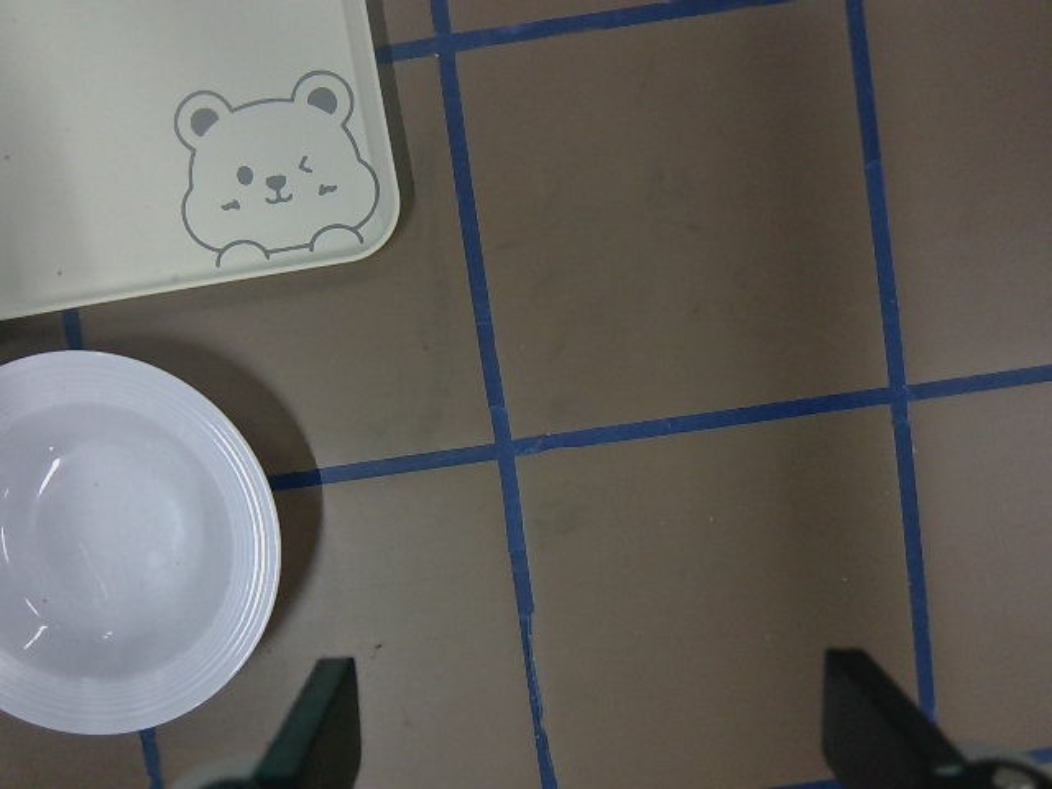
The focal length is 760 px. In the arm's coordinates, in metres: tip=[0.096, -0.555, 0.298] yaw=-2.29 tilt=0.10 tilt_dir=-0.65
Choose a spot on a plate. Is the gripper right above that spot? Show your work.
Plate: pixel (124, 543)
Going straight down, the gripper lands at: (554, 481)
Offset right in the image ≈ -0.262 m
Offset up in the image ≈ -0.032 m
Image right, in the arm's axes = (cos(yaw), sin(yaw)) = (cos(-2.29), sin(-2.29)) = (-0.659, -0.752)
Image up, in the arm's axes = (-sin(yaw), cos(yaw)) = (0.752, -0.659)
Move = offset right · image right + offset up · image up = -0.262 · (-0.659, -0.752) + (-0.032) · (0.752, -0.659) = (0.149, 0.218) m
Target = tip + move = (0.096, -0.555) + (0.149, 0.218) = (0.245, -0.337) m
Length of the move = √(0.149² + 0.218²) = 0.264 m
Lined up (within 0.02 m)? 0.264 ≥ 0.02, so no
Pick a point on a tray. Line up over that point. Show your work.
Tray: pixel (179, 148)
Going straight down, the gripper lands at: (554, 481)
Offset right in the image ≈ -0.215 m
Offset up in the image ≈ 0.201 m
Image right, in the arm's axes = (cos(yaw), sin(yaw)) = (cos(-2.29), sin(-2.29)) = (-0.659, -0.752)
Image up, in the arm's axes = (-sin(yaw), cos(yaw)) = (0.752, -0.659)
Move = offset right · image right + offset up · image up = -0.215 · (-0.659, -0.752) + 0.201 · (0.752, -0.659) = (0.293, 0.029) m
Target = tip + move = (0.096, -0.555) + (0.293, 0.029) = (0.389, -0.526) m
Length of the move = √(0.293² + 0.029²) = 0.294 m
Already lined up (within 0.02 m)? 0.294 ≥ 0.02, so no
